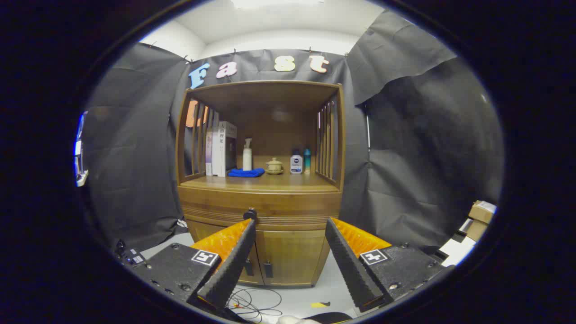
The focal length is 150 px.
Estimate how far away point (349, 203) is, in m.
1.026
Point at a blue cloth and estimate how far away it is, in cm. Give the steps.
Location: (254, 173)
Edges: (228, 172), (263, 172)
Size in the image = 263 - 228 = 35 px
True size ≈ 15.8 cm
Depth = focal length × true size / size in the image = 150 × 15.8 / 35 = 67.7 cm
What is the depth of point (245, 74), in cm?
102.0
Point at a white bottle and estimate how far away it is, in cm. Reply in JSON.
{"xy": [246, 153], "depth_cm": 70.1}
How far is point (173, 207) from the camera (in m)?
1.064
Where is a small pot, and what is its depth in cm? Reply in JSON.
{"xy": [272, 164], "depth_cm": 68.0}
